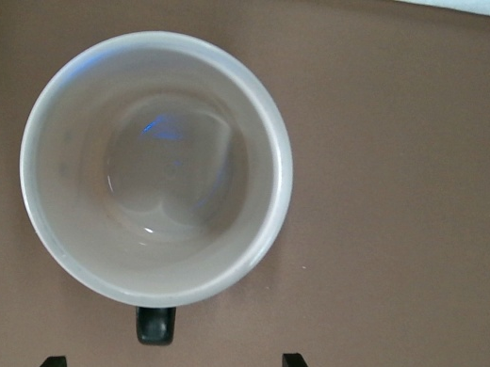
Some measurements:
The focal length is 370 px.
How wide is the cup, for grasping purposes? Reply in plain English.

That'd be about 9.5 cm.

Guess how far the cup is from the lens. Reply in plain English.

Close to 21.0 cm.

